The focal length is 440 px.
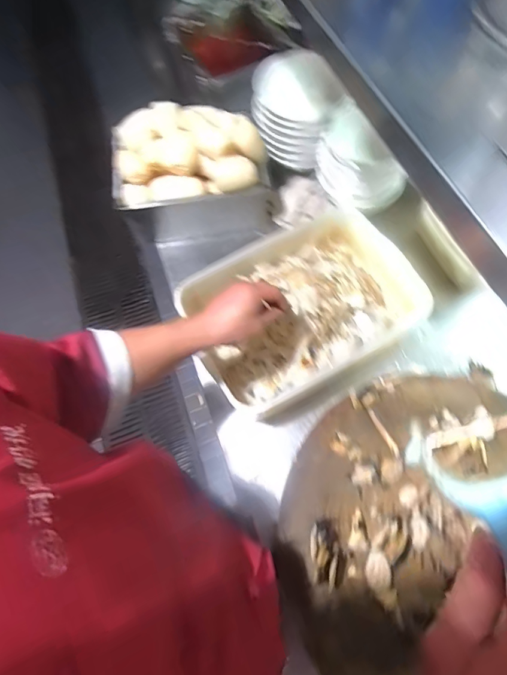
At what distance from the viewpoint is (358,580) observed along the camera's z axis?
573 mm

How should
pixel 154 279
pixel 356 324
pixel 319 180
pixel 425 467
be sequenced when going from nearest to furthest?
pixel 425 467
pixel 356 324
pixel 319 180
pixel 154 279

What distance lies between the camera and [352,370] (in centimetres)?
76.1

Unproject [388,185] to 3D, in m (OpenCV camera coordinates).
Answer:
(0.271, -0.306, 0.829)

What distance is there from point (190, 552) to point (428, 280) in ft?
2.718

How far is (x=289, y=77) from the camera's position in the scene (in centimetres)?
91.1

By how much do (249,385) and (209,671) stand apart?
44.1 centimetres

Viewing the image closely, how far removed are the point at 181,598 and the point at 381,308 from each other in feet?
1.910

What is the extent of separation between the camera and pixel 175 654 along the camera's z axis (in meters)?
0.297

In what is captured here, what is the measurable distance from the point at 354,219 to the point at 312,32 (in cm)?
61.9

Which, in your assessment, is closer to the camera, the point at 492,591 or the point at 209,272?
the point at 492,591

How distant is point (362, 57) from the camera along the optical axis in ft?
1.854

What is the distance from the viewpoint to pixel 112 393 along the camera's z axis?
50.1cm

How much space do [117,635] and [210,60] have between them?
1.234m

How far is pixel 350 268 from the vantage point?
82.6 cm

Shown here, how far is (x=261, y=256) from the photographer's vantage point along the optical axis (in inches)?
31.36

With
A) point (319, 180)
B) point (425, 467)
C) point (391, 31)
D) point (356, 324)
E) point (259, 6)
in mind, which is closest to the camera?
point (425, 467)

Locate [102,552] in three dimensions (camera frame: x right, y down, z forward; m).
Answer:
(-0.091, 0.131, 0.288)

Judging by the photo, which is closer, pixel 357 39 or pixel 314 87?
pixel 357 39

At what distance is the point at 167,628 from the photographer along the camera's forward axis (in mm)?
304

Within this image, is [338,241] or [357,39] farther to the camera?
[338,241]

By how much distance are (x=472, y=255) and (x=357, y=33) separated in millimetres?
354

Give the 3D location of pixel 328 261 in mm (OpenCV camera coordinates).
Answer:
(145, -147, 809)
